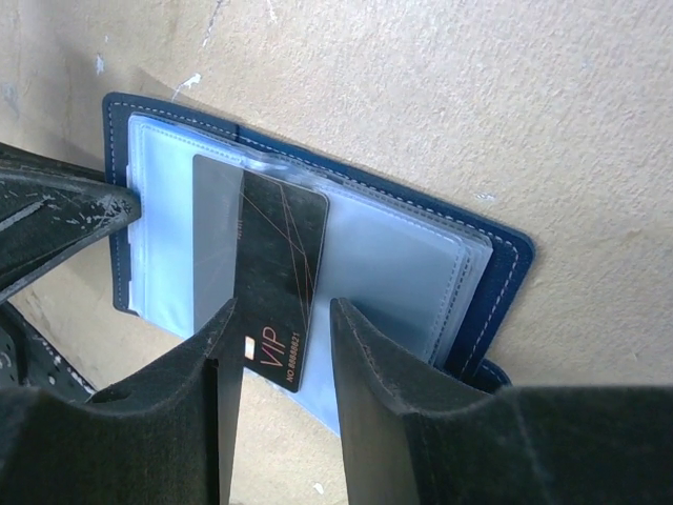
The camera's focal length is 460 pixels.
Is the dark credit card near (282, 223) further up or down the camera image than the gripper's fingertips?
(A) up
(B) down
(A)
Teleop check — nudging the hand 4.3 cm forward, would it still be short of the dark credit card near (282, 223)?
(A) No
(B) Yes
(A)
